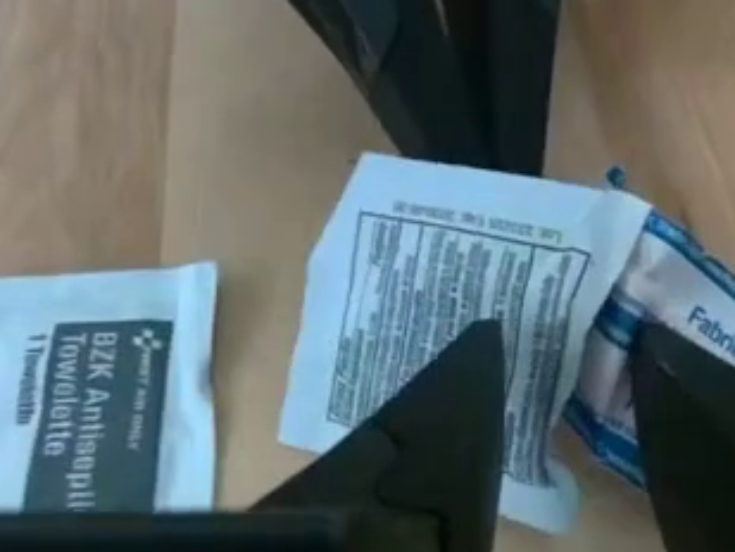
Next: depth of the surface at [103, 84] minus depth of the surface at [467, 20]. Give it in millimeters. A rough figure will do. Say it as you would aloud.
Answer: forty-eight millimetres
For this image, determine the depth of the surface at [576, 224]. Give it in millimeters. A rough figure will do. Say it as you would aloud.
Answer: one hundred six millimetres
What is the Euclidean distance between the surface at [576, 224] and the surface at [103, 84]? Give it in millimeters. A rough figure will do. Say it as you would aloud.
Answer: one hundred fifteen millimetres
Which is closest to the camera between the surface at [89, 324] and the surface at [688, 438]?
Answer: the surface at [688, 438]
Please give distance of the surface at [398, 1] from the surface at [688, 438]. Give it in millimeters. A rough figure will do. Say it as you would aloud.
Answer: seventy-eight millimetres
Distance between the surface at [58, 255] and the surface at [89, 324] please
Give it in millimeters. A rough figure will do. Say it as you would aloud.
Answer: nineteen millimetres
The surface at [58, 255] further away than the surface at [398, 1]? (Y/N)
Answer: Y
